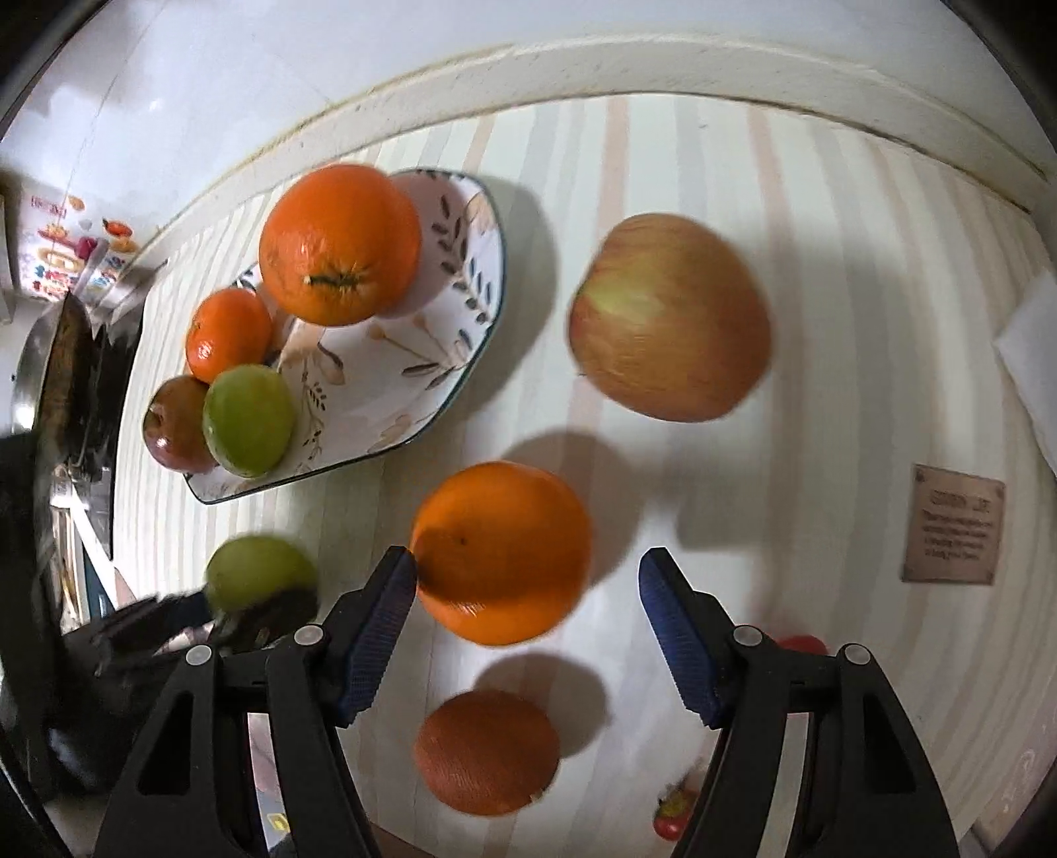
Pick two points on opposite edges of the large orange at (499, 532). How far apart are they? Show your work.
Physical span ≈ 5.7 cm
Edge pixels: (487, 462), (518, 642)
Span in pixels = sqrt((518 - 487)^2 + (642 - 462)^2) = 183 px
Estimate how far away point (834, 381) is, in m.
0.127
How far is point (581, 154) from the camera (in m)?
0.174
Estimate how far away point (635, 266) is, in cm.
9.6
